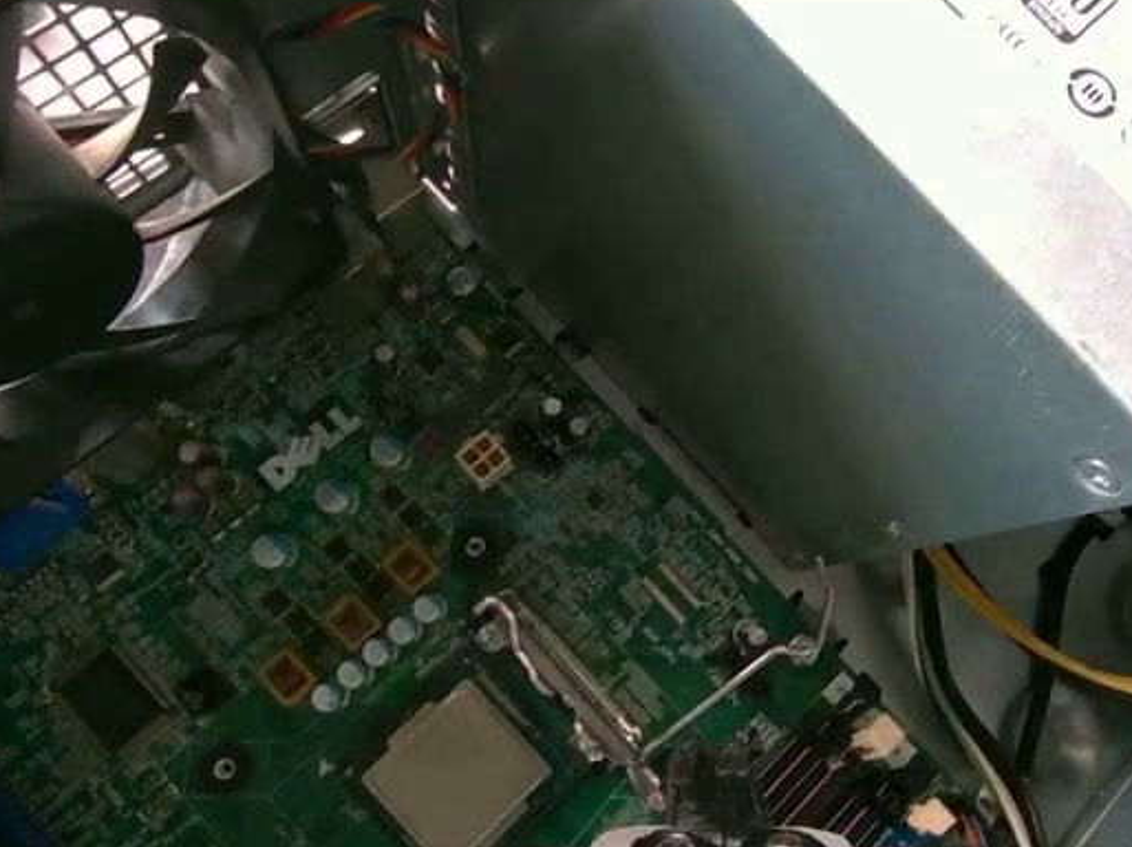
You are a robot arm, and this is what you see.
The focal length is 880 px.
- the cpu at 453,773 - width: 3.6 cm
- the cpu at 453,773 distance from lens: 20.3 cm
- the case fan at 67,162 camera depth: 12.3 cm
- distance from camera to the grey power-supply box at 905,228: 10.5 cm
